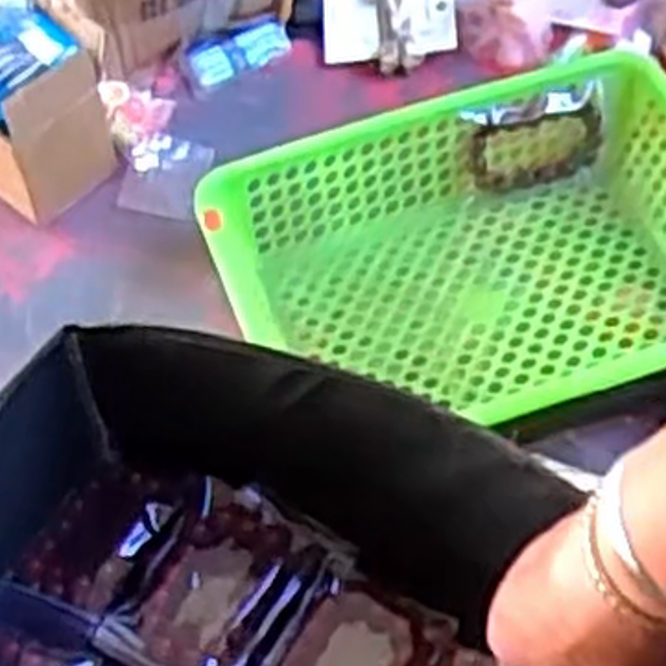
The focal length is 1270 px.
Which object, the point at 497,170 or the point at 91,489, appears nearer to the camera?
the point at 91,489

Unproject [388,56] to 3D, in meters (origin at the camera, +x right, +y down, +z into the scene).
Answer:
(0.042, -0.213, 0.984)

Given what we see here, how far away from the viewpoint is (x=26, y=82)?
2.744ft

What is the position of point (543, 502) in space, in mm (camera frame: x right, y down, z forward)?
(101, 82, 626)

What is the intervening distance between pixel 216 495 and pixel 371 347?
0.556 ft

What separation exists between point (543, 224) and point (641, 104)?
0.103 meters

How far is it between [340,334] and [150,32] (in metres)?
0.292

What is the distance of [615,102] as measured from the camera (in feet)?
2.939

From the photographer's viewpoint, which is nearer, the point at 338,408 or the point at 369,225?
the point at 338,408

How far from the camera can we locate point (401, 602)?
683mm

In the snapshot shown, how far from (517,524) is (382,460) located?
75 millimetres

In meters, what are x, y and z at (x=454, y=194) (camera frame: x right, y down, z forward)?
(0.086, -0.098, 0.911)

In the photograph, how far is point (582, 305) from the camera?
0.868 meters

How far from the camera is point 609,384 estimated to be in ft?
2.527

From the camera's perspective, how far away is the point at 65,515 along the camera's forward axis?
72.7 cm

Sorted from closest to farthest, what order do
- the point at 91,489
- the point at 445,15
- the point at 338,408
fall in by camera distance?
the point at 338,408 < the point at 91,489 < the point at 445,15

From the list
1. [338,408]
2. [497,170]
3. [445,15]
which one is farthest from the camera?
[445,15]

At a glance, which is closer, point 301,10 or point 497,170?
point 497,170

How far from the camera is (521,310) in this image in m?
0.867

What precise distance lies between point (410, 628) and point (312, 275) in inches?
11.34

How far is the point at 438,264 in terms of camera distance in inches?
35.10

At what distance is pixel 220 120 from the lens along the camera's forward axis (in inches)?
37.77

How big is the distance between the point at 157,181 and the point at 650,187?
1.138ft
